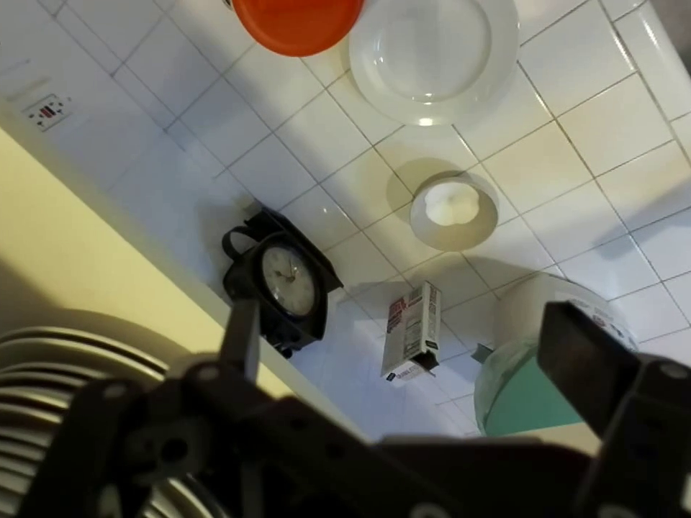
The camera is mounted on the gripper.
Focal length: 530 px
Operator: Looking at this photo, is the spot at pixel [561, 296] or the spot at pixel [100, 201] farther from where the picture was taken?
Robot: the spot at pixel [561, 296]
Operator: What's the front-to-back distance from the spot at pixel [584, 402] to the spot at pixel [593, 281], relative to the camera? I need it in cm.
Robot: 75.0 cm
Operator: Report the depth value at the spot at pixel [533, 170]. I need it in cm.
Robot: 78.8 cm
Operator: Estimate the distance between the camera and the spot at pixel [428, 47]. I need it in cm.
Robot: 69.8 cm
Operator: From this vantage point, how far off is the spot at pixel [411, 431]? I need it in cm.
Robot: 102.1 cm
